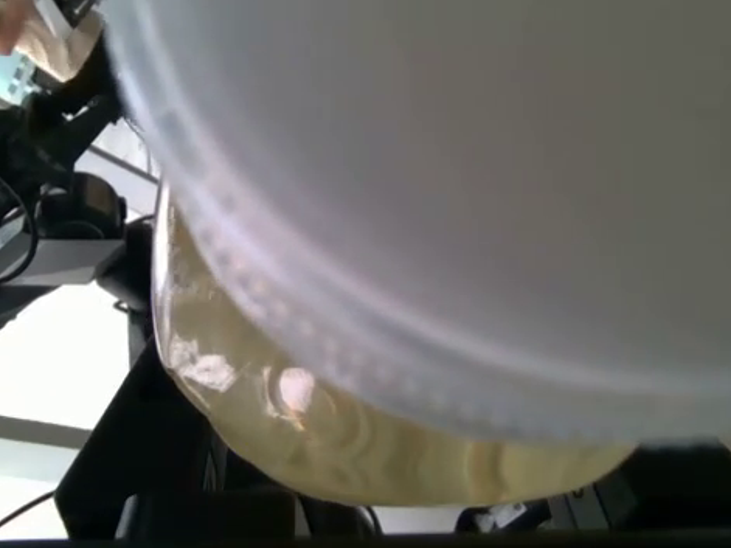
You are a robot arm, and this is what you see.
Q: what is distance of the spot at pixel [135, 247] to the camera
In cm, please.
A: Around 44.2cm.
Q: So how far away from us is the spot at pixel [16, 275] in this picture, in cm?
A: The depth is 37.7cm.
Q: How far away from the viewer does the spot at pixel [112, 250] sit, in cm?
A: About 41.5cm.
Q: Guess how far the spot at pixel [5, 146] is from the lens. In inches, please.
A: Its depth is about 14.1in.
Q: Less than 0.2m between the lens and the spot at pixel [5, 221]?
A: nope
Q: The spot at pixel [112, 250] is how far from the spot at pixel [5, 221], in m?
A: approx 0.082m
